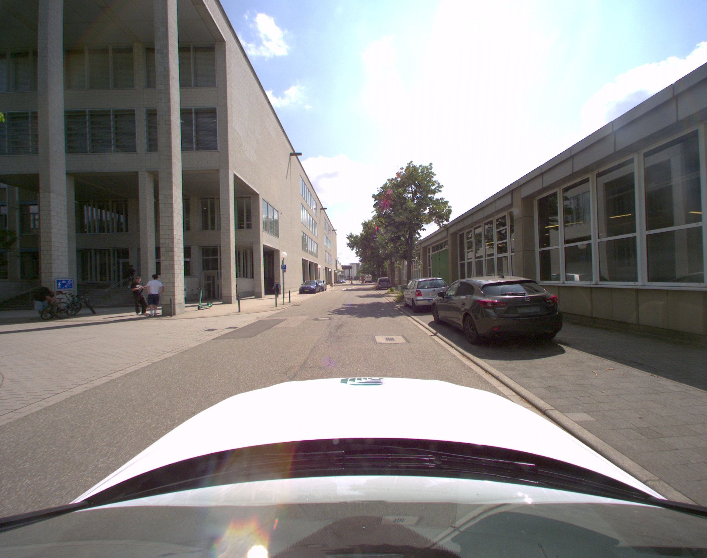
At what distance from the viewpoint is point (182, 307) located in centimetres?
1257

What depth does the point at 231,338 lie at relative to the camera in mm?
7567

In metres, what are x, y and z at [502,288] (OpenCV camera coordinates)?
(3.71, 0.27, 6.79)

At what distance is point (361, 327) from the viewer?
838 centimetres

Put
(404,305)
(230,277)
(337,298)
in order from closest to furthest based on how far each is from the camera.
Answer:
1. (404,305)
2. (230,277)
3. (337,298)

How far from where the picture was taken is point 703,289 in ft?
16.1

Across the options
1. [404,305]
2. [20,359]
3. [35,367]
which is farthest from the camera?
[404,305]

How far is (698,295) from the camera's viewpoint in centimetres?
502

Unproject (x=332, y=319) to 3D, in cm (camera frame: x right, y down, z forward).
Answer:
(-101, 160, 1029)

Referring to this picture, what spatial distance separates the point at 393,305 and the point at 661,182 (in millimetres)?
10972

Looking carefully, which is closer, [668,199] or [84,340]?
[84,340]

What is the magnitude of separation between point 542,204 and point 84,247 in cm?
3329

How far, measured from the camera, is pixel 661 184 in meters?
6.94

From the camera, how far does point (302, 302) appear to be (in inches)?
734

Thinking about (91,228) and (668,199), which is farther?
(91,228)

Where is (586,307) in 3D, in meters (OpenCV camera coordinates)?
(6.45, 0.85, 7.50)

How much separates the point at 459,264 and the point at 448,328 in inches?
425

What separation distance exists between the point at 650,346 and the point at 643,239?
2687mm

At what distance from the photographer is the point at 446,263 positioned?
65.1 feet

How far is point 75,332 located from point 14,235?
21089 mm

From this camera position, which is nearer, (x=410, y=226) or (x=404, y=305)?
(x=404, y=305)

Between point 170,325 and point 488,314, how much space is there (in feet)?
35.3

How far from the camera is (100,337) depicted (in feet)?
26.0
